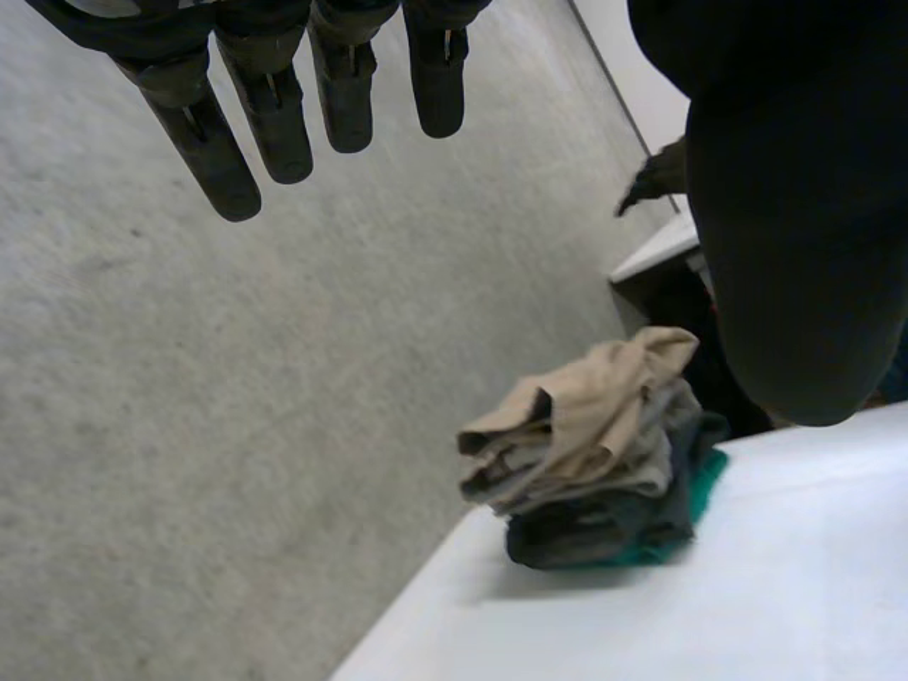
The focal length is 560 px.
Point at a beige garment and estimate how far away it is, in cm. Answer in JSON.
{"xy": [598, 393], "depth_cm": 49.1}
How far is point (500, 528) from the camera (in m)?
0.81
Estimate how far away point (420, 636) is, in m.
0.65
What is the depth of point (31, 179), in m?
0.62
